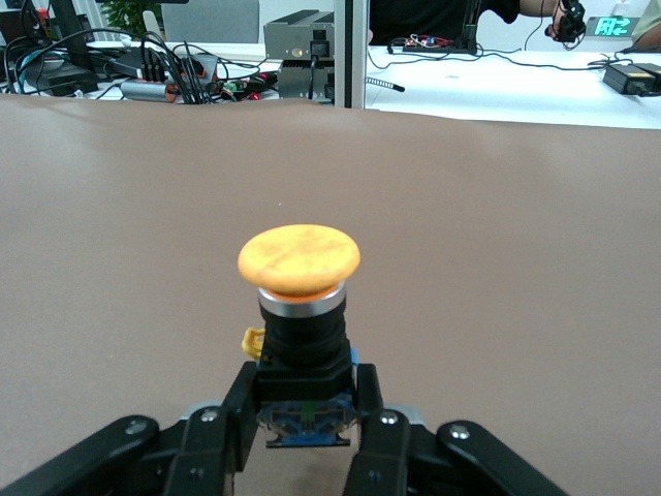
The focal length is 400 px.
- I'd like the distance from the camera to the spot at pixel [418, 94].
- Around 0.696m.
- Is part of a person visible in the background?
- Yes, at the upper right.
- Estimate depth: the spot at pixel [138, 331].
- Around 0.241m.
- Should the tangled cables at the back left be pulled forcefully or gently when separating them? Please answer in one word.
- Gently
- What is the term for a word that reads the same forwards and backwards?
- Such a word is called a palindrome.
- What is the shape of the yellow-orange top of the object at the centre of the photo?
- A rounded, flattened disc
- Quick sanity check: the orange cap located at [300, 256] more than 0.18m out from the camera?
- No.
